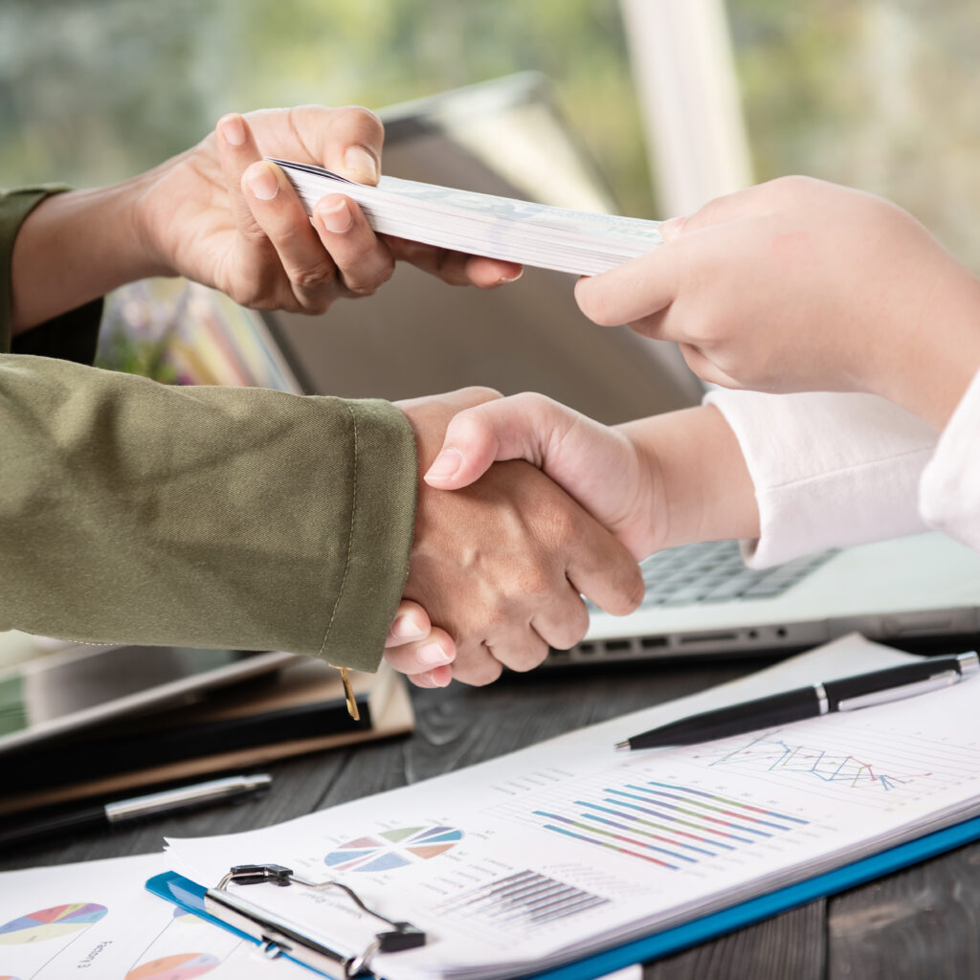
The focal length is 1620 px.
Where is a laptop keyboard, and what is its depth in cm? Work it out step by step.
Pixel: (717, 574)
Edges: (644, 578), (834, 553)
Size in the image = √((834 − 644)² + (578 − 553)²) = 192 px
Actual size ≈ 8.6 cm
Depth = focal length × actual size ÷ size in the image = 1620 × 8.6 ÷ 192 = 72.6 cm
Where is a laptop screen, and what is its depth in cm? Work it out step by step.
Pixel: (476, 320)
Edges: (452, 93), (507, 393)
Size in the image = √((507 − 452)² + (393 − 93)²) = 305 px
Actual size ≈ 16.7 cm
Depth = focal length × actual size ÷ size in the image = 1620 × 16.7 ÷ 305 = 88.7 cm
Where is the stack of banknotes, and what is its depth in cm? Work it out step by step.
Pixel: (485, 222)
Edges: (271, 158), (661, 243)
Size in the image = √((661 − 271)² + (243 − 158)²) = 399 px
Actual size ≈ 13.0 cm
Depth = focal length × actual size ÷ size in the image = 1620 × 13.0 ÷ 399 = 52.8 cm
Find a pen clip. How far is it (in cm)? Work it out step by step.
Pixel: (900, 692)
Edges: (837, 707), (960, 677)
Size in the image = √((960 − 837)² + (707 − 677)²) = 127 px
Actual size ≈ 4.3 cm
Depth = focal length × actual size ÷ size in the image = 1620 × 4.3 ÷ 127 = 54.9 cm
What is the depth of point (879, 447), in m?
0.590
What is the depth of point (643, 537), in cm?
60.7
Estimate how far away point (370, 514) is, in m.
0.526
